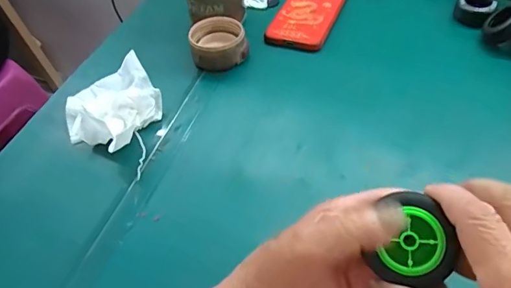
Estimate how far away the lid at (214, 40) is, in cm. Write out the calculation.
Opposite edges: (189, 43), (248, 43)
Actual size ~ 7.4 cm
Size in the image = 248 - 189 = 59 px
Focal length ~ 420 px
Depth = focal length * actual size / size in the image = 420 * 7.4 / 59 = 52.7 cm
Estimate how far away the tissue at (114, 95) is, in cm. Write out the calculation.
Opposite edges: (70, 141), (151, 81)
Actual size ~ 11.1 cm
Size in the image = sqrt((151 - 70)**2 + (141 - 81)**2) = 101 px
Depth = focal length * actual size / size in the image = 420 * 11.1 / 101 = 46.2 cm
